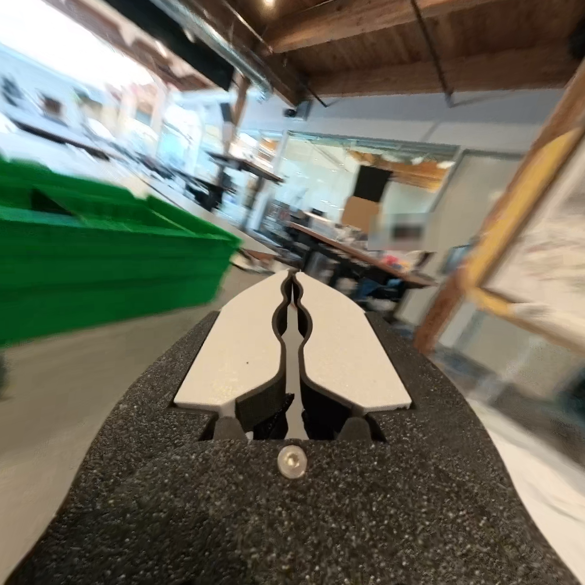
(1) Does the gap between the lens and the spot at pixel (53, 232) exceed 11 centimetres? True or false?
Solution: true
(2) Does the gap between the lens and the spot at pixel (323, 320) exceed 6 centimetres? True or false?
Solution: true
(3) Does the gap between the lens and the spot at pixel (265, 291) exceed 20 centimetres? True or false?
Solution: false
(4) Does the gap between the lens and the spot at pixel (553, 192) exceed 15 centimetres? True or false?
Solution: true
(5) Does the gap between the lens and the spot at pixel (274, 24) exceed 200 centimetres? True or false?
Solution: true
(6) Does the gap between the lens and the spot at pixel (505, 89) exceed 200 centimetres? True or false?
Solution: true
